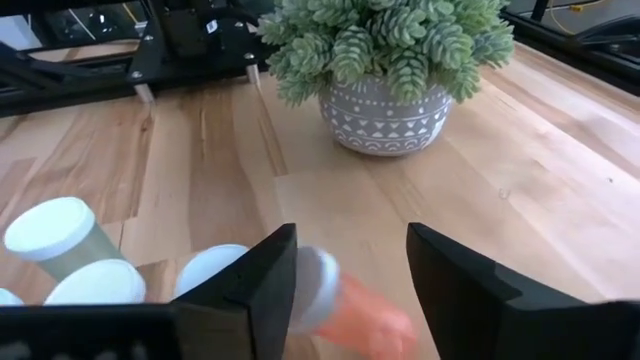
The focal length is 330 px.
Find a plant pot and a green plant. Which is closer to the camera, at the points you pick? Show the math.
Plant pot: at (385, 128), depth ≈ 20.0 cm
Green plant: at (421, 43), depth ≈ 15.5 cm
Compare the depths: 15.5 < 20.0
Closer: green plant
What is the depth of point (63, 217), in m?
0.12
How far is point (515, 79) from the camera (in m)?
0.31
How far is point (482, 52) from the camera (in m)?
0.17
